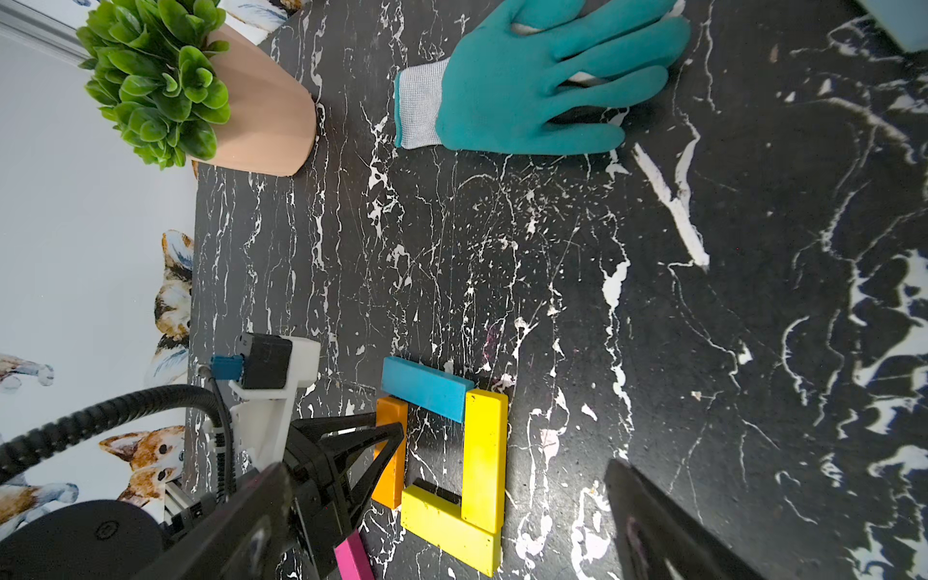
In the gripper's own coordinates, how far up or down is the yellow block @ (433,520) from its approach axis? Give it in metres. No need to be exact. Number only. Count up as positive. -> -0.19
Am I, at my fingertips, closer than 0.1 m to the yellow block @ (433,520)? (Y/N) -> N.
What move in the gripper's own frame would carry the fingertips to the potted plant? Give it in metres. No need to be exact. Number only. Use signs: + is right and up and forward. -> [-0.21, +0.10, +0.24]
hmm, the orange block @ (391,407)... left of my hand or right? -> left
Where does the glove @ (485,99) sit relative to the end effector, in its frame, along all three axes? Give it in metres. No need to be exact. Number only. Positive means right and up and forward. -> [+0.02, +0.10, +0.22]
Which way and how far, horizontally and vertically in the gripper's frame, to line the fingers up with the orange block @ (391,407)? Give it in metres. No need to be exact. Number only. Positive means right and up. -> [-0.05, -0.13]
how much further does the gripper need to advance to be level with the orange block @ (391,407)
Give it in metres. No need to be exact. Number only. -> 0.16
